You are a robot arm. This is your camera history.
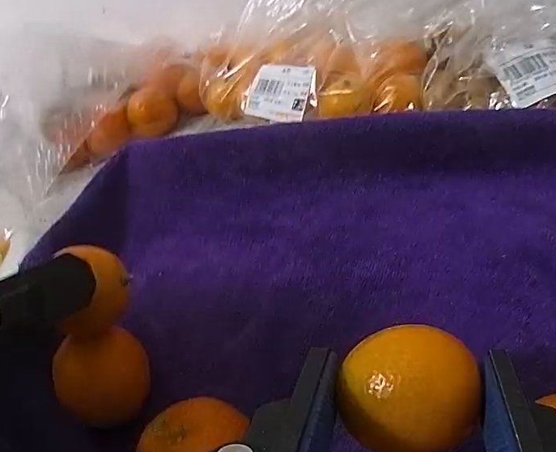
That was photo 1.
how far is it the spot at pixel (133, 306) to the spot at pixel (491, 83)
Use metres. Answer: About 0.212 metres.
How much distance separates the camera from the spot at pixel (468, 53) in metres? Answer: About 0.257 metres.
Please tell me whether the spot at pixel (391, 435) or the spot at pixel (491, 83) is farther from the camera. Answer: The spot at pixel (491, 83).
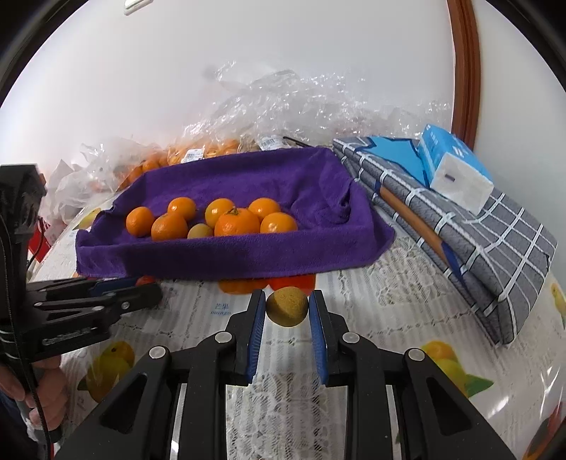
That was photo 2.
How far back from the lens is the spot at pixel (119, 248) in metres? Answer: About 0.170 metres.
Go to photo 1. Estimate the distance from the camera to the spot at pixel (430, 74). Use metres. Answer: About 0.273 metres.
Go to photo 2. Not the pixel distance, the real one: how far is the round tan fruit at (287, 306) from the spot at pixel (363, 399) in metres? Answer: About 0.073 metres.
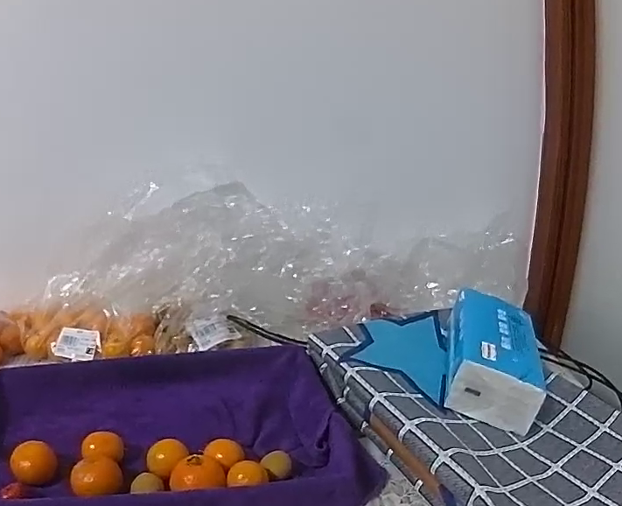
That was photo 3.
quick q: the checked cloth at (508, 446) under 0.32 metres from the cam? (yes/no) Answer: No.
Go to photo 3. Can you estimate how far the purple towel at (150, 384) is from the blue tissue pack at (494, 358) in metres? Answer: About 0.338 metres.
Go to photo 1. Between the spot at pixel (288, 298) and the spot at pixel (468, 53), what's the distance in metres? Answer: About 0.173 metres.
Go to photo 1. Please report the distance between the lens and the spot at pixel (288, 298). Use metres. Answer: About 0.201 metres.
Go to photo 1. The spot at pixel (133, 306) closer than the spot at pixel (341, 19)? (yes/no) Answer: Yes.
